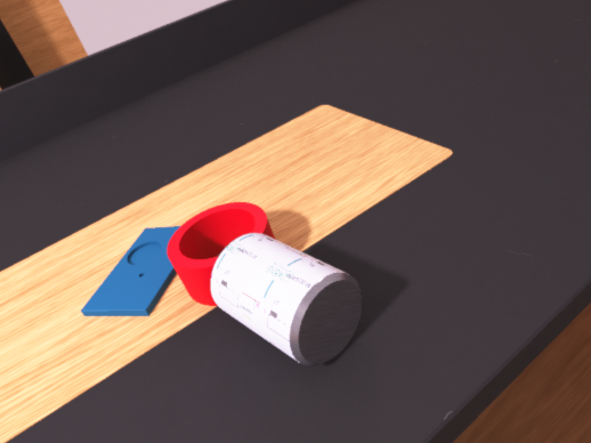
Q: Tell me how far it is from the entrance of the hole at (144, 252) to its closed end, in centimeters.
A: approximately 0.4 cm
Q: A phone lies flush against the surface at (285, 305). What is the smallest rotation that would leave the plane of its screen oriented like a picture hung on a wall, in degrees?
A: approximately 53°
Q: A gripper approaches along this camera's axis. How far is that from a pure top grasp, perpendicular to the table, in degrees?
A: approximately 56°
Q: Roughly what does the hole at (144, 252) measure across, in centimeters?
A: approximately 3.9 cm
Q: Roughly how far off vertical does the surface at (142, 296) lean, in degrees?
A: approximately 90°
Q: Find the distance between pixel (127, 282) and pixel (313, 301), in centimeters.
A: approximately 26.2 cm
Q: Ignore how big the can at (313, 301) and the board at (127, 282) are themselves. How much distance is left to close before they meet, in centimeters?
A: approximately 9.3 cm
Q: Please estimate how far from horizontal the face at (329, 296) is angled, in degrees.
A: approximately 90°
